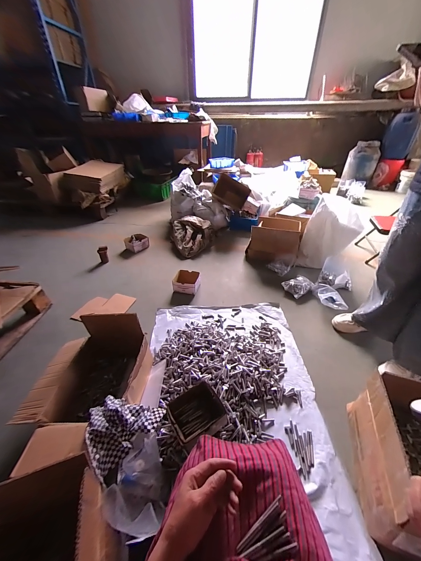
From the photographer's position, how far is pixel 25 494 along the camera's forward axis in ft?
1.447

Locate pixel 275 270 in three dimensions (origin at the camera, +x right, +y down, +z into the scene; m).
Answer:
(0.499, -0.076, 1.703)

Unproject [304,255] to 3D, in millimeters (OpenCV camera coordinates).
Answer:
(729, -195, 1721)

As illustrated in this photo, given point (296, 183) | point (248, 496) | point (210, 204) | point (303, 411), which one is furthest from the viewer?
point (296, 183)

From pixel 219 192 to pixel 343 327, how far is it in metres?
1.692

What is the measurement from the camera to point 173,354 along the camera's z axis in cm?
98.1

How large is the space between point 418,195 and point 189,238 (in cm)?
150.6

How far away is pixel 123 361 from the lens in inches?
39.24

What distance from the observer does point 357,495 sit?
2.112ft

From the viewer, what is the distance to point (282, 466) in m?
0.421

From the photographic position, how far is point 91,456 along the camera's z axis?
1.814ft

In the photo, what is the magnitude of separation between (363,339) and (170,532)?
1.129 m

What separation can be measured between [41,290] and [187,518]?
1320 mm

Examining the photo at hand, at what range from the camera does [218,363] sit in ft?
3.054

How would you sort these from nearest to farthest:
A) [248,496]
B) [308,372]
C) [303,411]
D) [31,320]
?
[248,496] → [303,411] → [308,372] → [31,320]

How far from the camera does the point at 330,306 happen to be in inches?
52.40

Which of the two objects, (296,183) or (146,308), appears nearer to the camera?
(146,308)

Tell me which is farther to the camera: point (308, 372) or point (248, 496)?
point (308, 372)

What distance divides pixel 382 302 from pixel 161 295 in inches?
50.23

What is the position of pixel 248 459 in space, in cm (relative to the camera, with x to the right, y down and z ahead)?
(7.3, 34.6, 42.9)

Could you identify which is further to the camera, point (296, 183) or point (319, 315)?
point (296, 183)

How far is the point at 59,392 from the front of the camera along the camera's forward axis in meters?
0.750

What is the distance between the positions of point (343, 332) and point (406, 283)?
426 mm
